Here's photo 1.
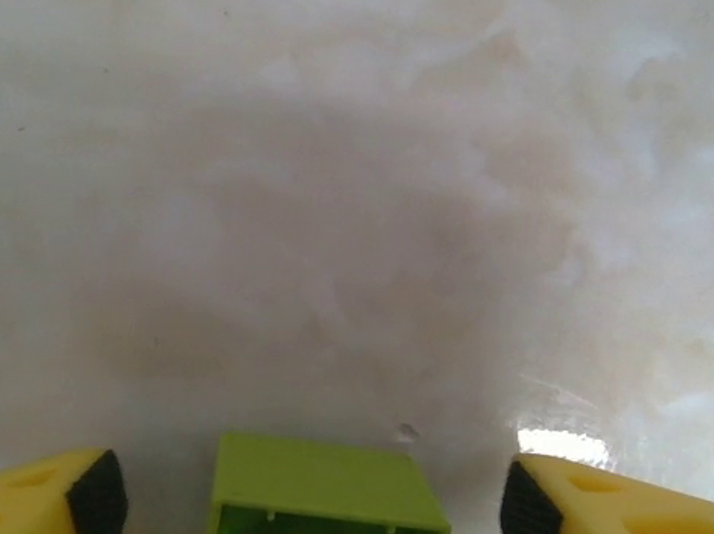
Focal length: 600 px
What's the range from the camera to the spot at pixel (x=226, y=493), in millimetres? 78mm
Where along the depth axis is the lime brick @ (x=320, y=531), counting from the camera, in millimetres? 88mm
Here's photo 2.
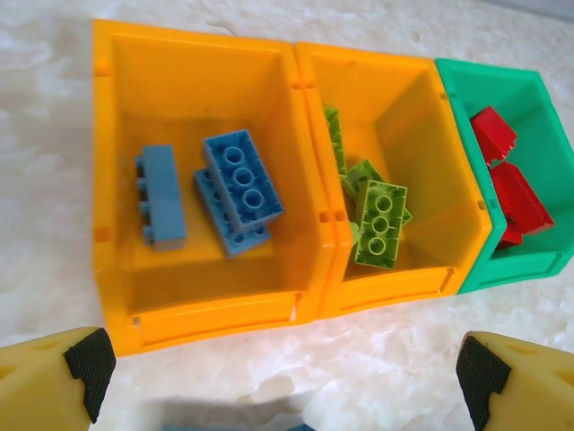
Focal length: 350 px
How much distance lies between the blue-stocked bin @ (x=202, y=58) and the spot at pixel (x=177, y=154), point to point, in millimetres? 73mm
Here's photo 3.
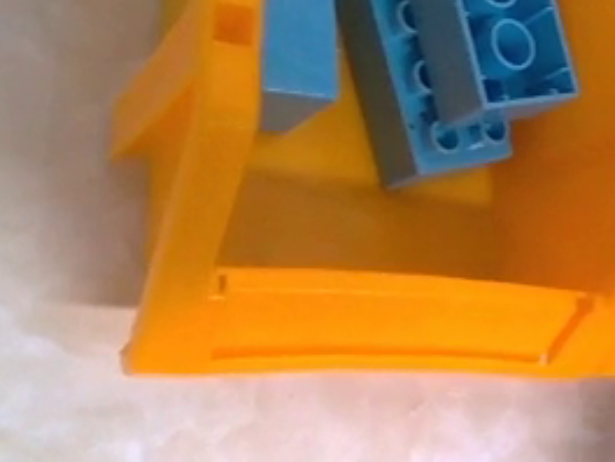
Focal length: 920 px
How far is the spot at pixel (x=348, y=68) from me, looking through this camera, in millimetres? 253mm
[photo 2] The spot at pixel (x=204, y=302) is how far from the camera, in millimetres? 199mm
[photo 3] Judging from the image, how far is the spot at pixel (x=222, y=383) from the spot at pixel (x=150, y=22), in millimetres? 91mm
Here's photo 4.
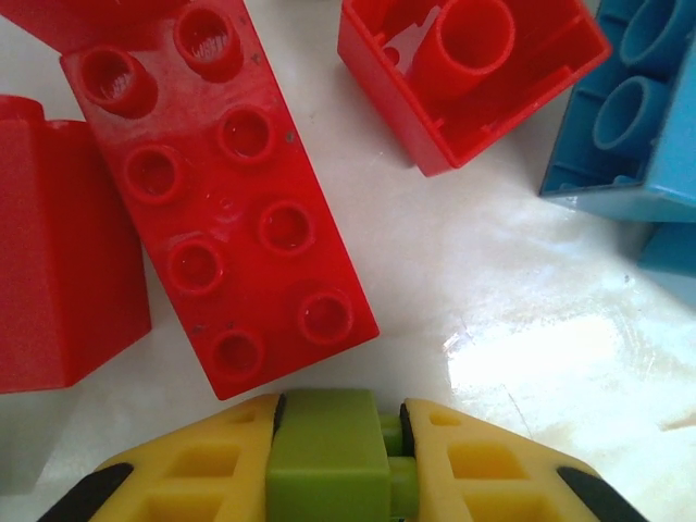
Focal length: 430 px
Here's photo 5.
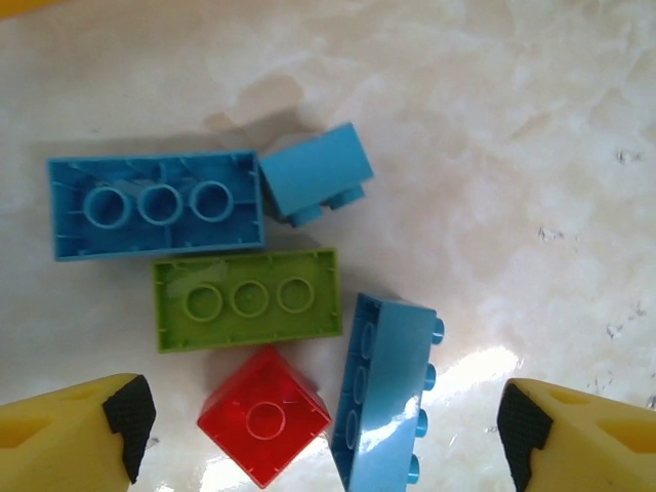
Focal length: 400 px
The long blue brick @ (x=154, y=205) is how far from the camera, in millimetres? 130mm
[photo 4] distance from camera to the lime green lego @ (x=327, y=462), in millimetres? 66mm
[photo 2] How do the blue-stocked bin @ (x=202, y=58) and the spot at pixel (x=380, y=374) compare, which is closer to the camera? the blue-stocked bin @ (x=202, y=58)
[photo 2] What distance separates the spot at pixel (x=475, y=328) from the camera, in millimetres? 304mm
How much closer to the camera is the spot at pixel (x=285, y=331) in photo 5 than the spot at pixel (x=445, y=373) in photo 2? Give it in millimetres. 135mm
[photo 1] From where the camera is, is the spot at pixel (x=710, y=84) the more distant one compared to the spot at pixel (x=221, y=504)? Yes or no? yes
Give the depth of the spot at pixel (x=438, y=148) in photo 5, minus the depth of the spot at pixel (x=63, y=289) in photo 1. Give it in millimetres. 78mm
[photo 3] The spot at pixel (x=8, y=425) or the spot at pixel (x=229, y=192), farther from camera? the spot at pixel (x=8, y=425)
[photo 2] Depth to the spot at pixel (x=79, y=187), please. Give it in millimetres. 237mm
